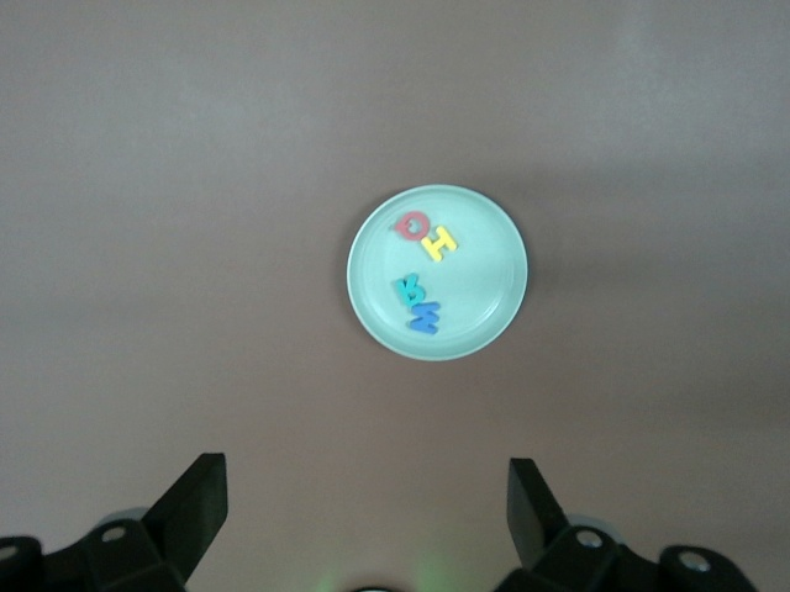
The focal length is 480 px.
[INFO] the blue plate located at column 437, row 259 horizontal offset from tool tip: 5.3 cm right
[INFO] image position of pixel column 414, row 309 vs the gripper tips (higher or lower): higher
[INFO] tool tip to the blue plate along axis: 38.6 cm
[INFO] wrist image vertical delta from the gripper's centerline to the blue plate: 7.6 cm up
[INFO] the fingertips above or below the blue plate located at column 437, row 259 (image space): below
